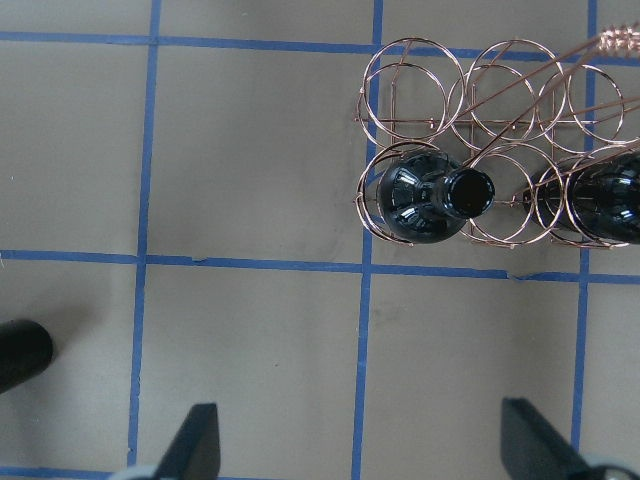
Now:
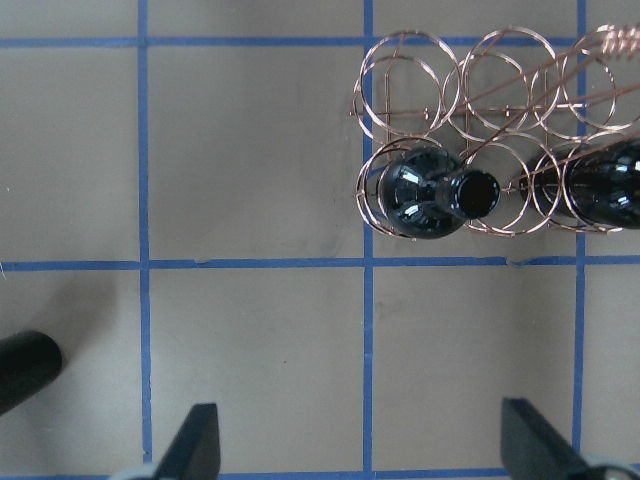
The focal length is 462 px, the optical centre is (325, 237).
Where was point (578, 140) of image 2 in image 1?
[583, 154]
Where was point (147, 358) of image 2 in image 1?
[138, 354]
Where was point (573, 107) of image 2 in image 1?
[581, 123]
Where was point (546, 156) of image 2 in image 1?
[550, 169]
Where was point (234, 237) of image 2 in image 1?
[232, 236]
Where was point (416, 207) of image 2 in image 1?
[412, 209]
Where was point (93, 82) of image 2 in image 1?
[103, 76]
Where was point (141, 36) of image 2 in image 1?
[152, 35]
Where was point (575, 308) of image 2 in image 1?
[576, 327]
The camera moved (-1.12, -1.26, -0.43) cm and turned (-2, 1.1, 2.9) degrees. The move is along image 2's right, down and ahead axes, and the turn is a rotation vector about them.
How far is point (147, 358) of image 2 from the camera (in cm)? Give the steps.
In image 1: (138, 354)
Lens distortion: small
Without the rotation = (138, 354) rotated by (2, -1.1, -2.9) degrees = (135, 347)
Disparity in x = 135 - 147 = -12 px
Pixels from centre = 135 - 325 = -190 px
Depth = (focal length * move right - pixels from centre * move ahead) / disparity = (462 * (-1.12) - (-190) * (-0.43)) / (-12) = (-517.44 - 81.7) / (-12) = -599.14 / (-12) = 49.9 cm
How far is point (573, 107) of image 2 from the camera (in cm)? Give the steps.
In image 1: (581, 123)
Lens distortion: small
Without the rotation = (581, 123) rotated by (2, -1.1, -2.9) degrees = (565, 94)
Disparity in y = 94 - 107 = -13 px
Pixels from centre = 94 - 237 = -143 px
Depth = (focal length * move down - pixels from centre * move ahead) / disparity = (462 * (-1.26) - (-143) * (-0.43)) / (-13) = (-582.12 - 61.49) / (-13) = -643.61 / (-13) = 49.5 cm
